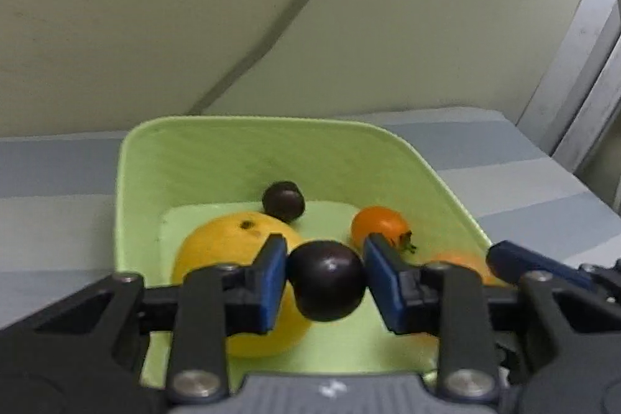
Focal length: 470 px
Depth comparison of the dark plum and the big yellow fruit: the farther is the big yellow fruit.
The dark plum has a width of 2.2 centimeters.
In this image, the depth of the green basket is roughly 27.3 centimeters.
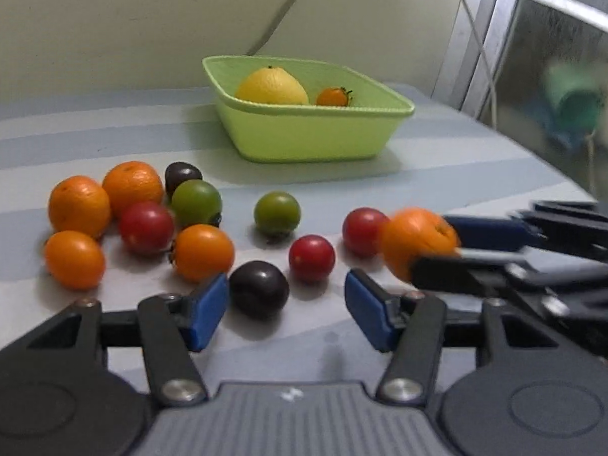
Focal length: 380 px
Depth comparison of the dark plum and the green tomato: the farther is the green tomato.
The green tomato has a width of 2.7 centimeters.
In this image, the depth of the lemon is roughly 29.8 centimeters.
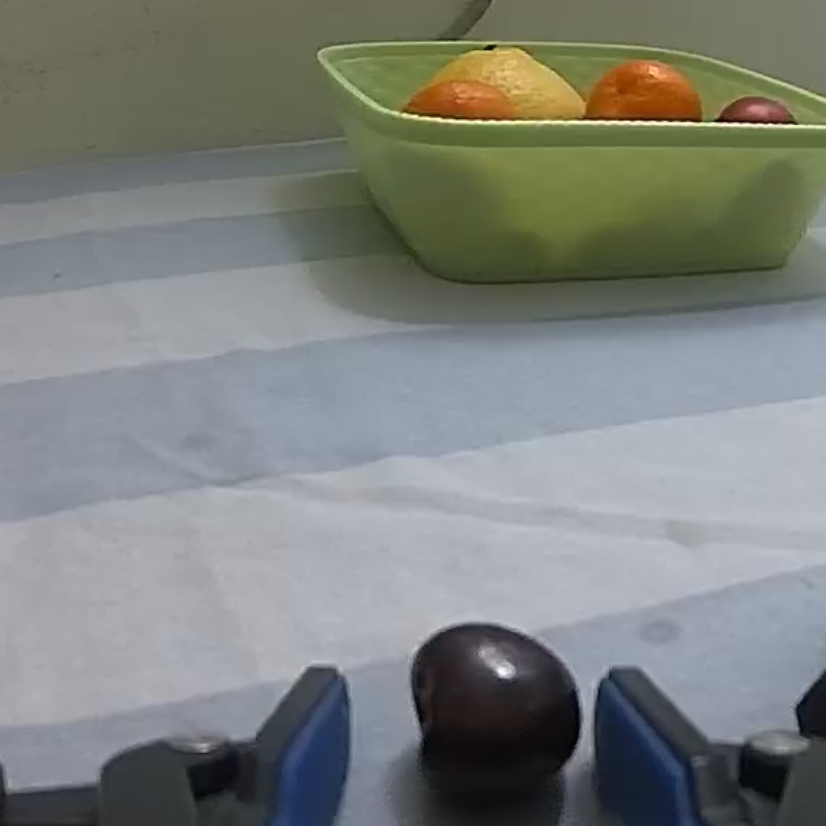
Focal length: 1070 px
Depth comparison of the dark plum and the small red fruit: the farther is the small red fruit.
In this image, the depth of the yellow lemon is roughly 33.0 centimeters.
